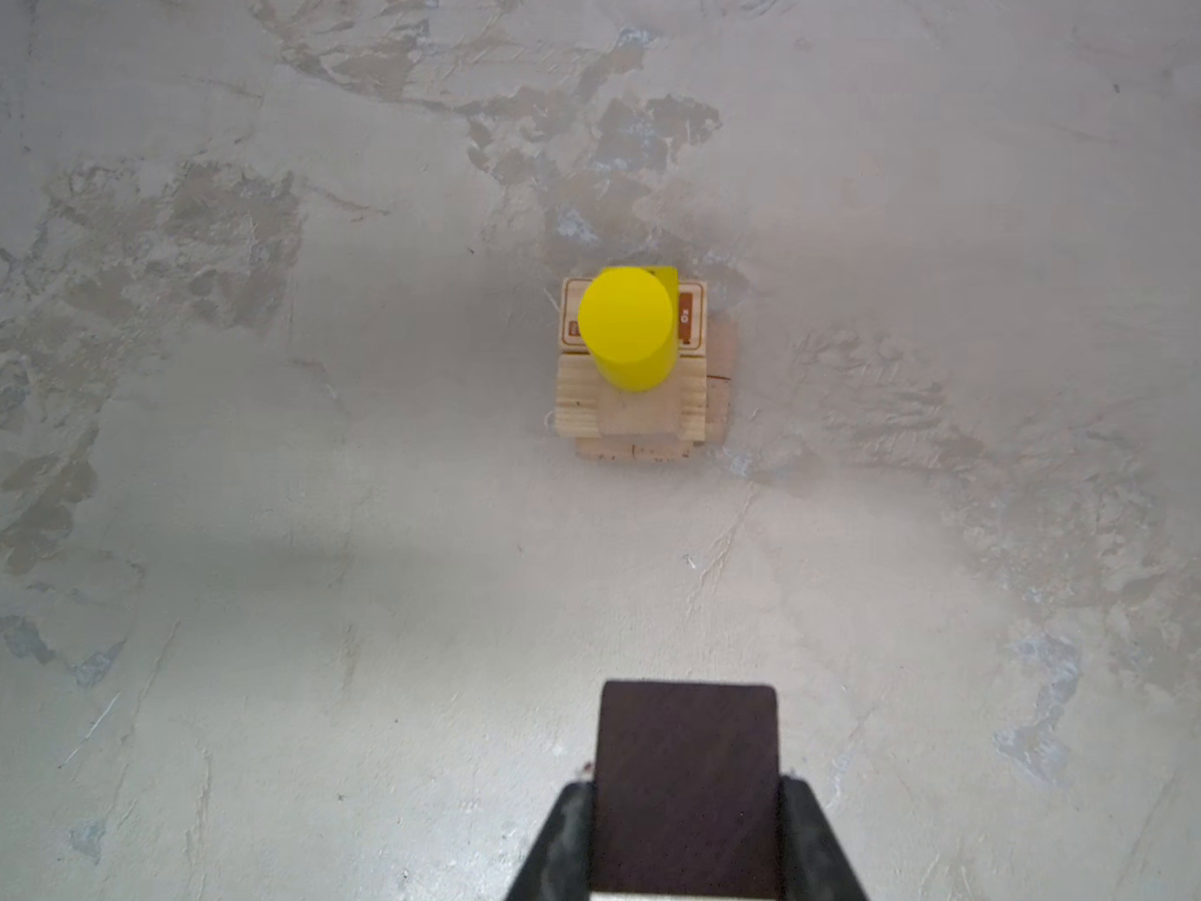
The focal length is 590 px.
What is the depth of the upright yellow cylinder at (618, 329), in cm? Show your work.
Actual size ≈ 3.0 cm
Opposite edges: (580, 330), (677, 328)
Size in the image = sqrt((677 - 580)^2 + (330 - 328)^2) = 97 px
Distance = focal length * actual size / size in the image = 590 * 3.0 / 97 = 18.2 cm
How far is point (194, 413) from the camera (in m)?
0.285
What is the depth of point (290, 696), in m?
0.265
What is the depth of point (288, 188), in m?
0.298
